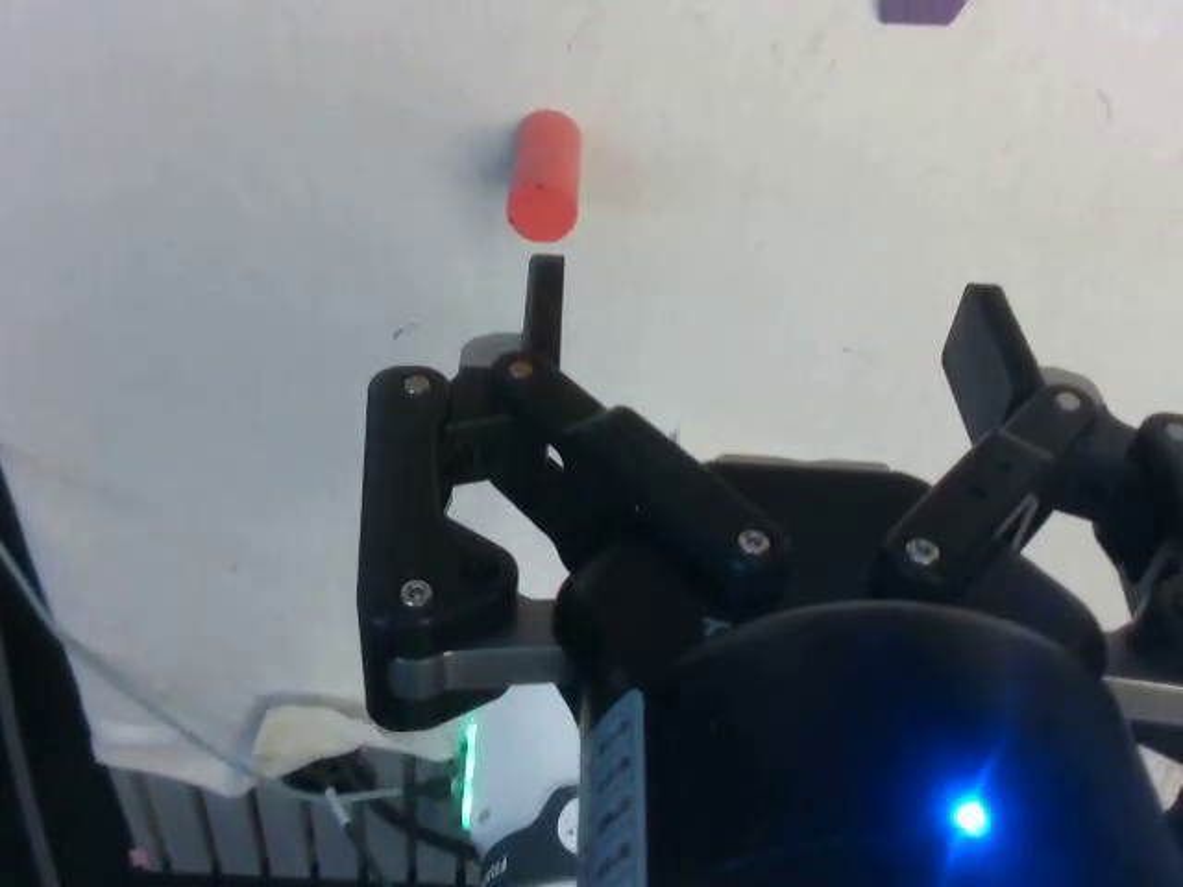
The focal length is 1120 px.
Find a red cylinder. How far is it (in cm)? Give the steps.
Pixel: (544, 189)
Endpoints: (512, 173), (577, 177)
Size in pixels = sqrt((577 - 512)^2 + (177 - 173)^2) = 65 px
Real size: about 2.6 cm
Depth = focal length * real size / size in pixels = 1120 * 2.6 / 65 = 44.8 cm
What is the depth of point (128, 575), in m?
0.694
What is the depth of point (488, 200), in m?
0.519
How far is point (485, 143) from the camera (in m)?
0.500
